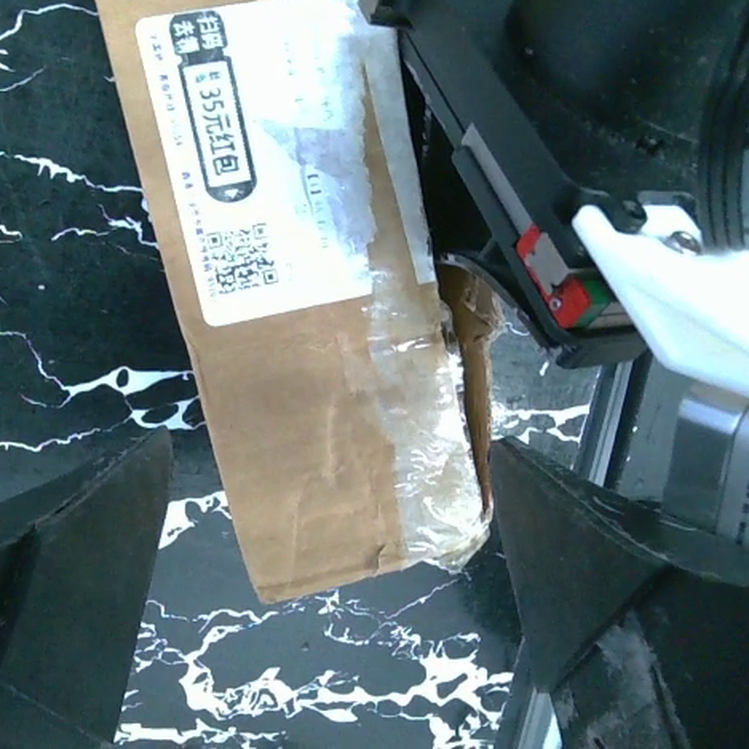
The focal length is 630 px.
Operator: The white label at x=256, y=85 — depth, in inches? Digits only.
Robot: 6.1
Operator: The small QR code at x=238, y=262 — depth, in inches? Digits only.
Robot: 6.4
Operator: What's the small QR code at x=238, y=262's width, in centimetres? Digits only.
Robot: 1.8
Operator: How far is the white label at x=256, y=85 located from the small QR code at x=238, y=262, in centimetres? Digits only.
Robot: 4.5
